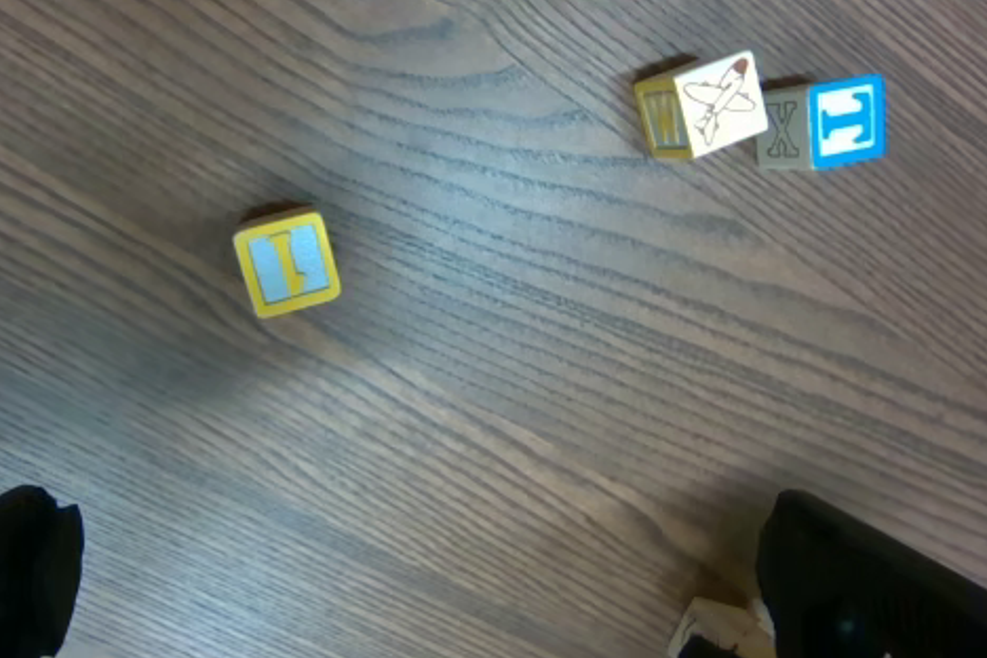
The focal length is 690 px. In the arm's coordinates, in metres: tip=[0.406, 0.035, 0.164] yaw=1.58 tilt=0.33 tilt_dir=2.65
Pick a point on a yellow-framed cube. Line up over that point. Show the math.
Yellow-framed cube: at (287, 266)
Where the gripper would land: (320, 301)
Error right in the picture ≈ -0.013 m
Error up in the picture ≈ 0.017 m
Picture right, in the arm's axes = (cos(yaw), sin(yaw)) = (cos(1.58), sin(1.58)) = (-0.009, 1.000)
Picture up, in the arm's axes = (-sin(yaw), cos(yaw)) = (-1.000, -0.009)
Move = error right × picture right + error up × picture up = -0.013 × (-0.009, 1.000) + 0.017 × (-1.000, -0.009) = (-0.017, -0.013) m
Goal = tip + move = (0.406, 0.035) + (-0.017, -0.013) = (0.389, 0.022) m
Length of the move = √((-0.017)² + (-0.013)²) = 0.021 m
Lined up already (within 0.02 m)? 0.021 ≥ 0.02, so no
